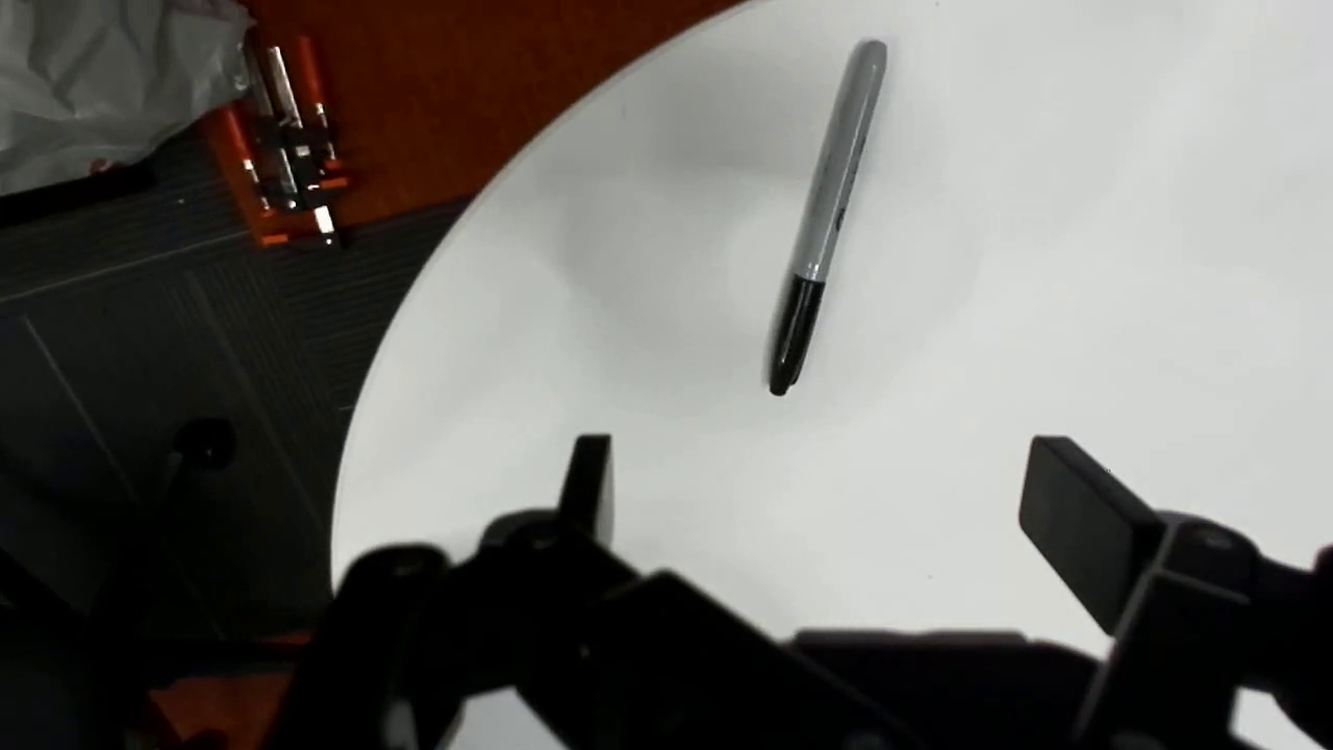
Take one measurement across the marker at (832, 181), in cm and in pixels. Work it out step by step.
Actual span ≈ 13.4 cm
Endpoints: (774, 393), (872, 41)
Apparent span = √((872 − 774)² + (393 − 41)²) = 365 px
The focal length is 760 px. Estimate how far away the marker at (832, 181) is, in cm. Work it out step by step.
Distance from the camera = focal length × actual span / apparent span = 760 × 13.4 / 365 = 27.9 cm
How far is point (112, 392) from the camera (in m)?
1.09
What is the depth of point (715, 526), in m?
0.35
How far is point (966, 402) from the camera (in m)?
0.33
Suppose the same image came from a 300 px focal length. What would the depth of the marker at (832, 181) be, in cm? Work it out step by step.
Distance from the camera = focal length × actual span / apparent span = 300 × 13.4 / 365 = 11.0 cm
